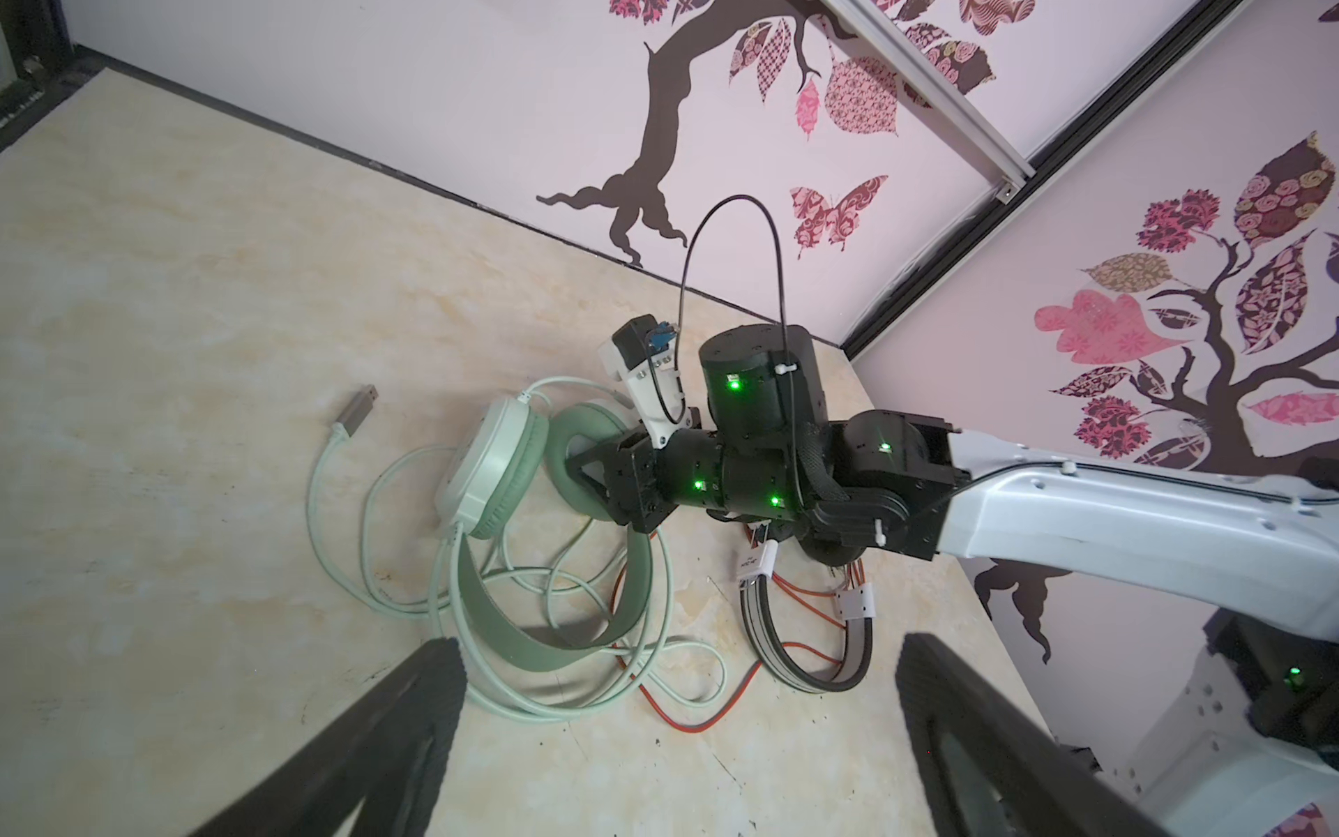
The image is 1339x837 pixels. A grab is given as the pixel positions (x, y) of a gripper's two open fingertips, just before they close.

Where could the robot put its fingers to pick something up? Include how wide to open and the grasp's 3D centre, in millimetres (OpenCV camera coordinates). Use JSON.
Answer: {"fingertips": [[318, 453], [389, 379]], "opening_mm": 86, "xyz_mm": [-259, 12, 379]}

